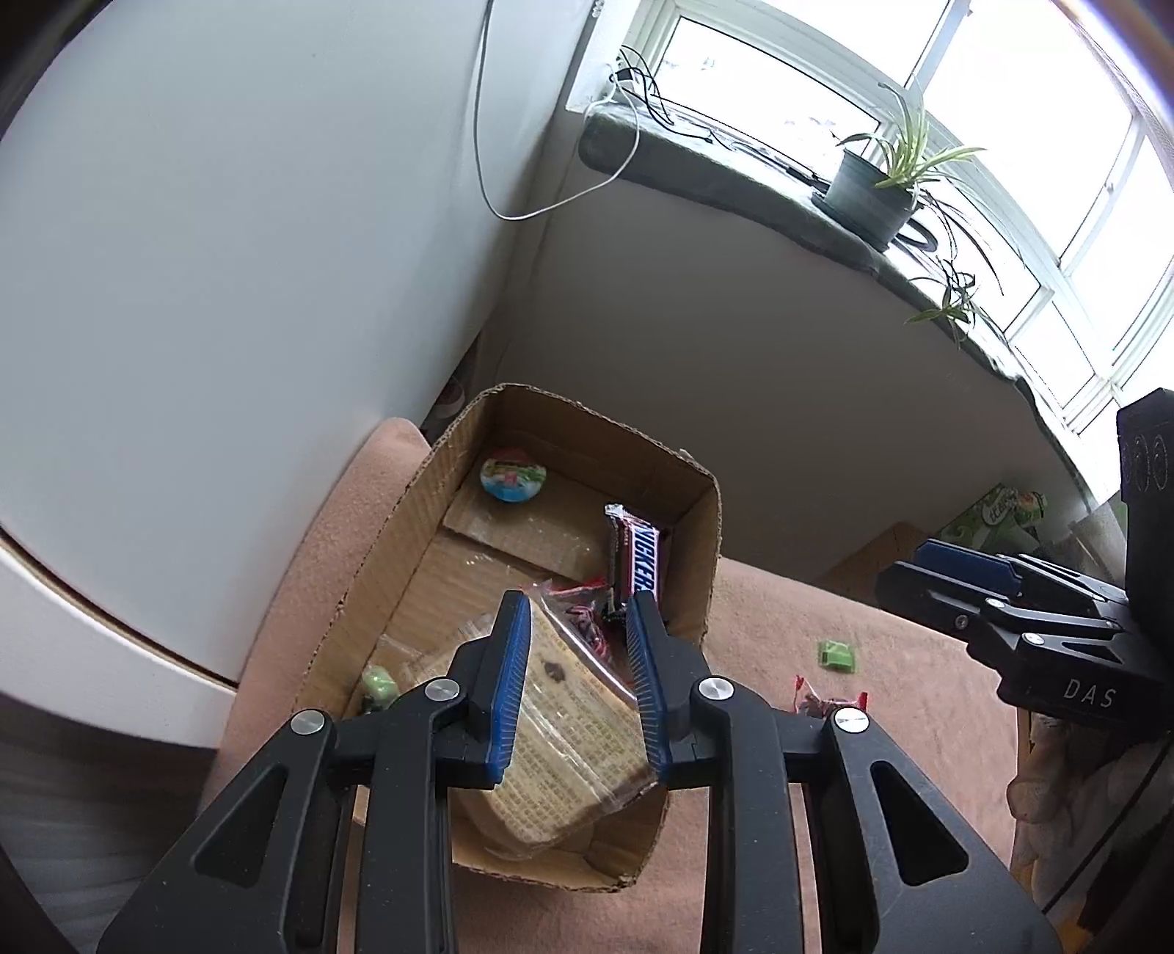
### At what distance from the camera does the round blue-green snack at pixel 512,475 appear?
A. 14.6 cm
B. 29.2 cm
B

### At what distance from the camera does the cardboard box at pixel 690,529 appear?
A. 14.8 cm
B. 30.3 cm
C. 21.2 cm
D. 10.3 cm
B

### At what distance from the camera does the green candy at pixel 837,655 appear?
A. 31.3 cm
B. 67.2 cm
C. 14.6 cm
A

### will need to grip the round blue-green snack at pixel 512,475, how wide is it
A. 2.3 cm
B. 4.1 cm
B

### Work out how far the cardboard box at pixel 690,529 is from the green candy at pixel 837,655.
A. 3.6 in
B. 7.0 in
B

